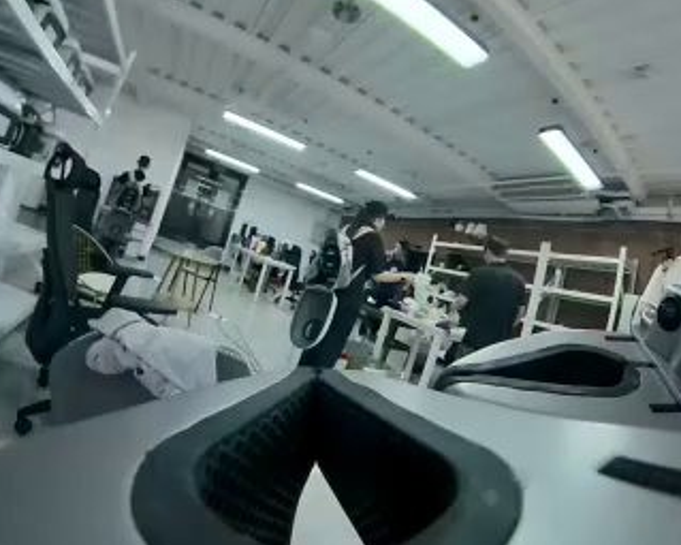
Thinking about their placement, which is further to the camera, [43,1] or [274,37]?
[274,37]

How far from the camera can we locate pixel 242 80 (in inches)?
134.25

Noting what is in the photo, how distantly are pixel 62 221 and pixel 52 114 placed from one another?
1.314 metres

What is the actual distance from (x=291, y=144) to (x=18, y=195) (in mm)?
3276

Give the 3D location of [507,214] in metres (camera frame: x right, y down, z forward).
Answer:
(2.566, -0.813, 4.665)

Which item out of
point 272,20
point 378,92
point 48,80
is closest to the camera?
point 48,80

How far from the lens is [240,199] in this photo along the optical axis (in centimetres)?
464.6

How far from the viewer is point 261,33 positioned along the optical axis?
2469mm

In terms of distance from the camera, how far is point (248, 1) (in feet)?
6.703

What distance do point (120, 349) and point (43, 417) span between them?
45.78 inches

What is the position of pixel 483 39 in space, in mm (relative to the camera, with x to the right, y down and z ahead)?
(1094, -1644, 1891)

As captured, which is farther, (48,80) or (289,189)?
(289,189)

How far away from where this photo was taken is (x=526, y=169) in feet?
12.486

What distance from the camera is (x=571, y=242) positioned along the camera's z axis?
3913 millimetres

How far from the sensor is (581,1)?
125.9 cm

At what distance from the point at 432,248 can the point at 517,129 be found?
2304 millimetres

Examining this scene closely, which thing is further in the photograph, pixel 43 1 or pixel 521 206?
pixel 521 206

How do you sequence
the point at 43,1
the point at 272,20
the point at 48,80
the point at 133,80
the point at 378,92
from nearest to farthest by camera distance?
1. the point at 43,1
2. the point at 48,80
3. the point at 272,20
4. the point at 378,92
5. the point at 133,80

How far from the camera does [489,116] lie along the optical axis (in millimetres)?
2888

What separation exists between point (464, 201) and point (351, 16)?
12.468 ft

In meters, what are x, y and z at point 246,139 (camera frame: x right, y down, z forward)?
(-1.377, -1.928, 4.331)

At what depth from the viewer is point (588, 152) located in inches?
112.68

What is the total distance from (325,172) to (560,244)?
355.9 cm
